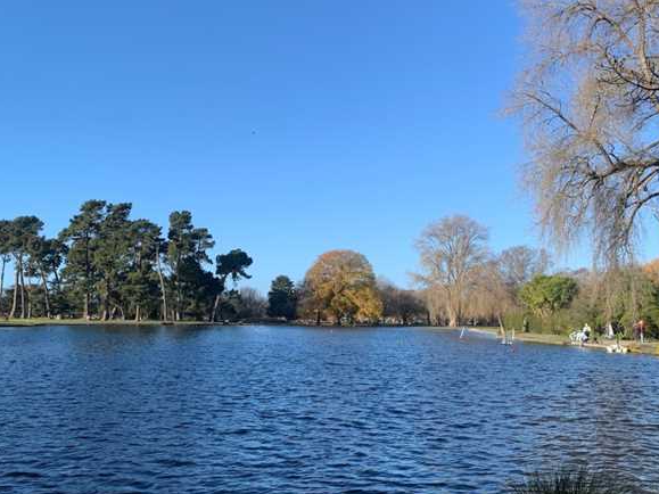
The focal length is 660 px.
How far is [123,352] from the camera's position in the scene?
34708mm

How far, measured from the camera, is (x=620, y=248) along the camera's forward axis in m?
12.9

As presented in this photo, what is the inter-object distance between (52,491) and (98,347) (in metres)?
31.4

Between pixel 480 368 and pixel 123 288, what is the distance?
58072mm

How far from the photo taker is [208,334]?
210 ft

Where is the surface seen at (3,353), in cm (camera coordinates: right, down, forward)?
(-1641, 536, 3194)

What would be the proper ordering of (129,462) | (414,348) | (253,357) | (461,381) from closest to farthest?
(129,462), (461,381), (253,357), (414,348)

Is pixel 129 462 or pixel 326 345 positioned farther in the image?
pixel 326 345

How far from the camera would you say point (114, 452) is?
10.7 metres

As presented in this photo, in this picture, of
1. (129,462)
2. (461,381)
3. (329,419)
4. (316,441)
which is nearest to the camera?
(129,462)

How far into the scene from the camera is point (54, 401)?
53.7 ft

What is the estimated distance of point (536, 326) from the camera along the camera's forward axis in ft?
242

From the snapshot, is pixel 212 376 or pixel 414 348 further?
pixel 414 348

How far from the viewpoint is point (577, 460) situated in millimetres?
10566

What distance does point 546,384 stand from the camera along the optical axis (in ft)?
75.7

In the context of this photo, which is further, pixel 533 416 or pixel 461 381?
pixel 461 381

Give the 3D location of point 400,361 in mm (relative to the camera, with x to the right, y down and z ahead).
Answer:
(3514, 5768, 32997)

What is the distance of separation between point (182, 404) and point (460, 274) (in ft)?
210

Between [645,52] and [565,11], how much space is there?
1.86m

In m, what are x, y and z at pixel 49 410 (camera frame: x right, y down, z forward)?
(-6.59, 3.84, 14.89)

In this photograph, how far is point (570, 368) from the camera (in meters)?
30.0

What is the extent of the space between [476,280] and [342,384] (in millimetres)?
56179

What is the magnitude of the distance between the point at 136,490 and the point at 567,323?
5721 cm
